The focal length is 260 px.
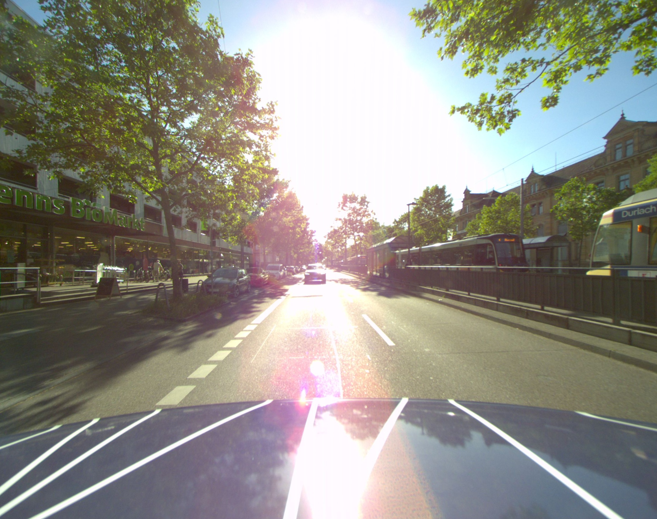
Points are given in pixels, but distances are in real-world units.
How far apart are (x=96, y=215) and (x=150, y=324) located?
325 inches

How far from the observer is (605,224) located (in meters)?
8.54

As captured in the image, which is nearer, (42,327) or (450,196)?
(42,327)

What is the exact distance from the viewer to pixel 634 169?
34.1 metres

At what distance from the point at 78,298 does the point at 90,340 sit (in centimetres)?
754

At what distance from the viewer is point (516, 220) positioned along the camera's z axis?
127 feet

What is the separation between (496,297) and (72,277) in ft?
66.3

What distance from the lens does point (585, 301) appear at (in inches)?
200

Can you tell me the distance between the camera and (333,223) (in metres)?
38.1

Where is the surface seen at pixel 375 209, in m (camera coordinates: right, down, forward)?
(6.51, -6.99, 37.79)

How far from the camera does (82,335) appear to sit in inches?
235

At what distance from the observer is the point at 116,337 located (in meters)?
5.88

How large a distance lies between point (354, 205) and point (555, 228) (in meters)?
36.7

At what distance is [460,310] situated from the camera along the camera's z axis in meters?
8.32

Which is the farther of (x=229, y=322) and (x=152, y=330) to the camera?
(x=229, y=322)

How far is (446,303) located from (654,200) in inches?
230

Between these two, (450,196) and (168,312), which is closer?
(168,312)

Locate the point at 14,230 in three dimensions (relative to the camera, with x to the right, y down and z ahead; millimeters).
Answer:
(-14885, -1368, 11830)

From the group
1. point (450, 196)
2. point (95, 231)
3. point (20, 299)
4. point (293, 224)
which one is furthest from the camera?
point (450, 196)

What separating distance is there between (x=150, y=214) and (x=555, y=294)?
104ft

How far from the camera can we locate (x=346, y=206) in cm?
3616

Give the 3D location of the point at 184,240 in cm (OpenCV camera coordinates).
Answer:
(-1492, -193, 2653)

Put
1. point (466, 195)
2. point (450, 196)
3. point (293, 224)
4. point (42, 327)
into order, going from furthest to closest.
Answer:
point (466, 195), point (450, 196), point (293, 224), point (42, 327)
